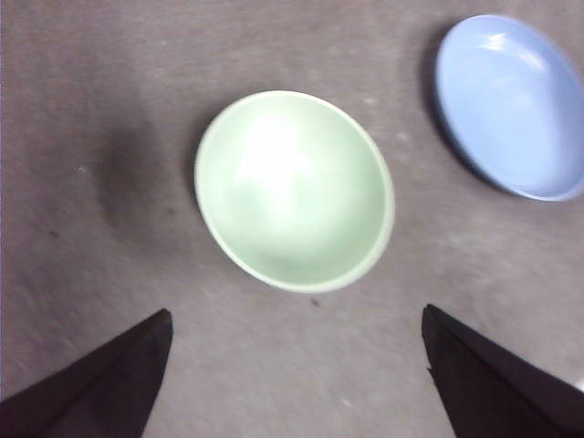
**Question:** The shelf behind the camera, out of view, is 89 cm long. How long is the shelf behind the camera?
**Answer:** 89 cm

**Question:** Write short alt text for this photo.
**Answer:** Two empty dishes, one pale green and one blue, on a dark surface seen from above a gripper.

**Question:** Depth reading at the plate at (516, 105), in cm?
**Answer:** 43.9 cm

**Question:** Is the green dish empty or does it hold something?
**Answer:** It is empty.

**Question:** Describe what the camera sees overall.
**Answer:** A pale green round dish sits near the middle of a dull, dark grey-brown surface, with a blue dish partly in view at the upper right. Two dark gripper fingers show at the bottom corners.

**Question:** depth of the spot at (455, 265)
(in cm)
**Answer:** 36.8 cm

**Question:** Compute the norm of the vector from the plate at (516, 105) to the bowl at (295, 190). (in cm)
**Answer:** 27.6 cm

